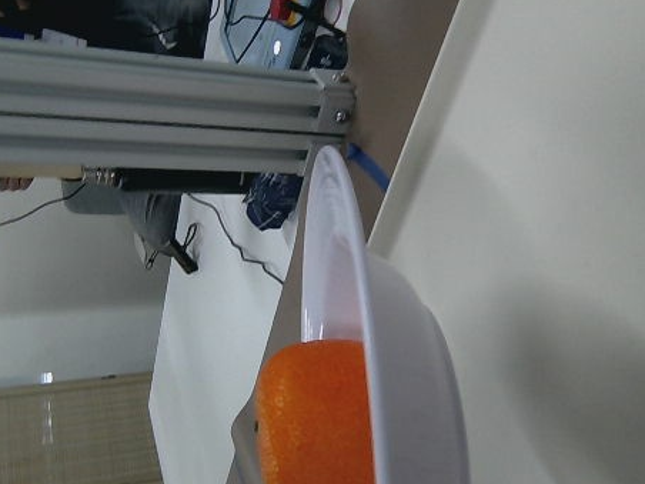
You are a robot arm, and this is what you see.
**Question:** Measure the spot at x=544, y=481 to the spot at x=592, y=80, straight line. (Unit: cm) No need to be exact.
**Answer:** 17 cm

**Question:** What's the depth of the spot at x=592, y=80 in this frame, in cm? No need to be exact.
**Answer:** 26 cm

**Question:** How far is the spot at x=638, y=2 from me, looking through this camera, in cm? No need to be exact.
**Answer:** 24 cm

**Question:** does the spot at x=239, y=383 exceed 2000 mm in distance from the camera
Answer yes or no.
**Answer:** no

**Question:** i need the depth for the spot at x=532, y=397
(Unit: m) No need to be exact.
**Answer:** 0.29 m

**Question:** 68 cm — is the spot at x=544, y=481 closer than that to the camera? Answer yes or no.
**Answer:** yes

